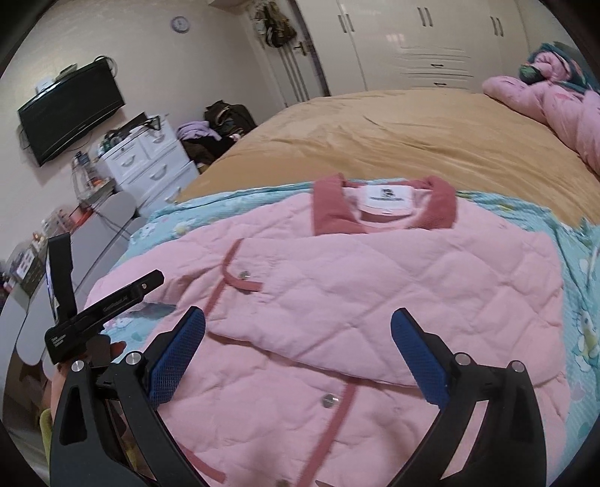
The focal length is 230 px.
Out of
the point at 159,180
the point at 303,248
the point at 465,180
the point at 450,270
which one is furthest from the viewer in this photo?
the point at 159,180

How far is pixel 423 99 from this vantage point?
33.18 inches

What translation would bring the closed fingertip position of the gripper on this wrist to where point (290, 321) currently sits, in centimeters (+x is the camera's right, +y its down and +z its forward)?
(-0.9, 3.8, 9.1)

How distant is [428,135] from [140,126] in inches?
61.23

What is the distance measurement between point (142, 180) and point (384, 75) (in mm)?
2297

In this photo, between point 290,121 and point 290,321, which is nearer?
point 290,321

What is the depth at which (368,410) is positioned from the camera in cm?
15.8

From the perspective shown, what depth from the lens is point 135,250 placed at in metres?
0.550

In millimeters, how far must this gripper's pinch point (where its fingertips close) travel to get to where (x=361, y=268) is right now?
121

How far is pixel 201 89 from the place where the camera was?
1.750 metres

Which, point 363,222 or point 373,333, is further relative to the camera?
point 363,222

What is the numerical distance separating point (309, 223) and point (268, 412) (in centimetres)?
26.1

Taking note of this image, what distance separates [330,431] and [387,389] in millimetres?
64

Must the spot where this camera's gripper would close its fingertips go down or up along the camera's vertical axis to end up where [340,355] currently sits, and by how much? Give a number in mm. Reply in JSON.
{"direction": "down", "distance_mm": 61}

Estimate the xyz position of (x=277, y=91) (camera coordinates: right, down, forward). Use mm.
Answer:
(-300, -2164, 2678)

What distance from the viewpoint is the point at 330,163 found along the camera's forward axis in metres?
0.537

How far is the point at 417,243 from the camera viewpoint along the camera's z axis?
228 mm

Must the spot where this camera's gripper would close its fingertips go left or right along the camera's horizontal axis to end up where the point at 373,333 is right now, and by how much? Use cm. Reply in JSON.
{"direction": "right", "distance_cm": 6.4}

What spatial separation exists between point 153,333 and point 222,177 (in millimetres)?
554

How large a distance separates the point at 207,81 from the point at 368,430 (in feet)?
8.747

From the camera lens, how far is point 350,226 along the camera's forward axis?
0.314m

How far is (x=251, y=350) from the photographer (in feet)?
0.776

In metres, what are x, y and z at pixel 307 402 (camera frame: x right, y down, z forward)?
(0.008, 0.146, 0.180)

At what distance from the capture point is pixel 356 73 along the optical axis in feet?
5.891

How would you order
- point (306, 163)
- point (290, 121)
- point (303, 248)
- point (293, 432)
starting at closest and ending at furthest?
point (293, 432) < point (303, 248) < point (306, 163) < point (290, 121)

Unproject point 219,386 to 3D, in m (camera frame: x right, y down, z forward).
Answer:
(-0.086, 0.153, 0.207)

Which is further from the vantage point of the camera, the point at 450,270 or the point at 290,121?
the point at 290,121
